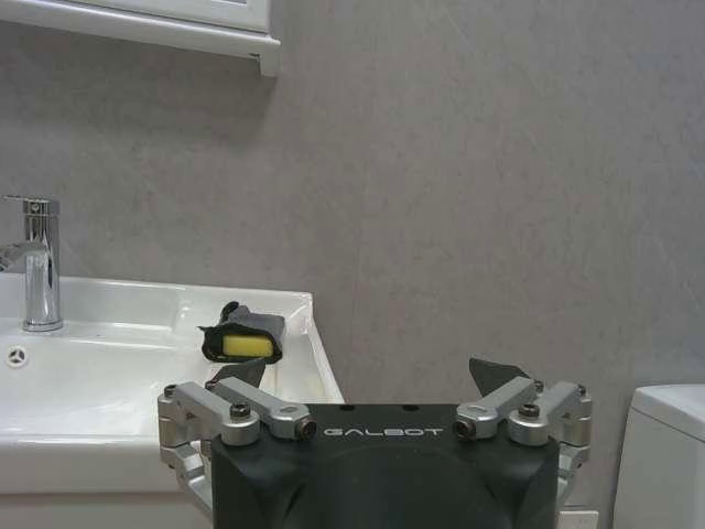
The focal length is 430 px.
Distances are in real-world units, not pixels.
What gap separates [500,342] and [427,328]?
151 mm

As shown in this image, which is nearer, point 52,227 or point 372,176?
point 52,227

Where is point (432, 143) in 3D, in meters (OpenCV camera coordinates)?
(0.157, -0.223, 0.774)

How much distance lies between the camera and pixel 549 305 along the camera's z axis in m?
0.837

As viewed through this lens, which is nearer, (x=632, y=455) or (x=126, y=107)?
(x=126, y=107)

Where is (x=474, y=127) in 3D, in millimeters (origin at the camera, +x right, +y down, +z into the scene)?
(236, -256, 783)

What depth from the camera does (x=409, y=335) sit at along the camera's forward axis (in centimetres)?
80.0

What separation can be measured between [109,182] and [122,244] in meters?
0.102

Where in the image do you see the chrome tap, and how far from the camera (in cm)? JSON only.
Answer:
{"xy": [39, 266], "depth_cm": 61.0}

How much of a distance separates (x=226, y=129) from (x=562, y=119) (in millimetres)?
620

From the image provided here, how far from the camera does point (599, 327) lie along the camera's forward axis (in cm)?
85.8

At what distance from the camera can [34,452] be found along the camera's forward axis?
0.883ft

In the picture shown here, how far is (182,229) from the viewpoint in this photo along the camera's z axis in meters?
0.721

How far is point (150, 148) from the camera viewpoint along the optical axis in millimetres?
701

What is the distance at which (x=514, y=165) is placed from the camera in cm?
80.2

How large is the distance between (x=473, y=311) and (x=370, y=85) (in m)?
0.452

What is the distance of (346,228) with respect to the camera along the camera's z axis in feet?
2.509
